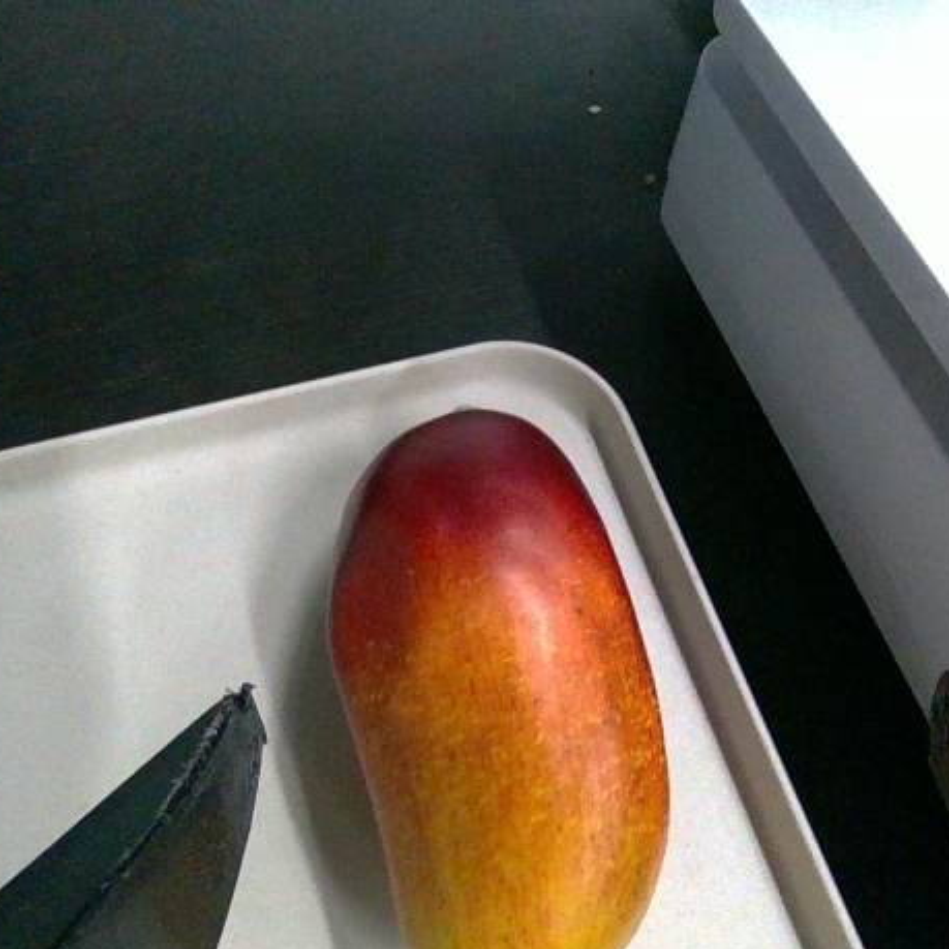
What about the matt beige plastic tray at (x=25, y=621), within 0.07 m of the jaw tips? no
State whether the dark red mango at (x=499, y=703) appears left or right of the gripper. left
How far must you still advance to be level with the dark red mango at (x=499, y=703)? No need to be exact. 0.03 m
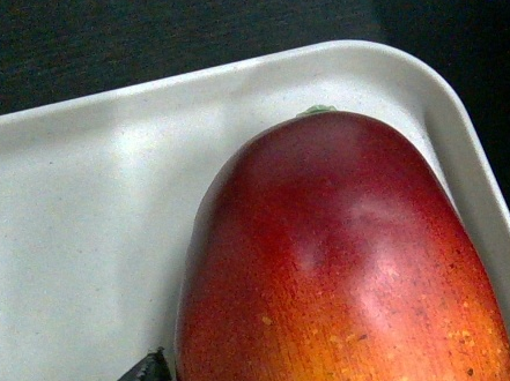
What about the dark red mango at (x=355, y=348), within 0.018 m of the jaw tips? no
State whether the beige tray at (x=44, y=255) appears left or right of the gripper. left
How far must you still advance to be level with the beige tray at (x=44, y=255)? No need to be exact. 0.03 m
